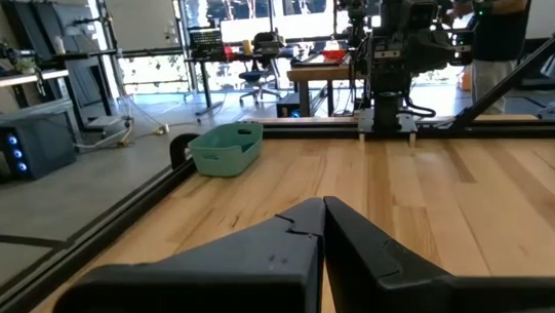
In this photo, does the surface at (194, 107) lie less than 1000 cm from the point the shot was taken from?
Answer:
Yep
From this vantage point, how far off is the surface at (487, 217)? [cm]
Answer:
Estimated at 41.6 cm.
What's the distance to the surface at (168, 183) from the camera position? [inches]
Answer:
22.7 in or so.
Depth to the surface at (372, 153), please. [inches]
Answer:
That's 25.7 in.
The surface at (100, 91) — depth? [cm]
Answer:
Roughly 426.0 cm from the viewpoint.
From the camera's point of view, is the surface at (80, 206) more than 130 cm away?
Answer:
Yep
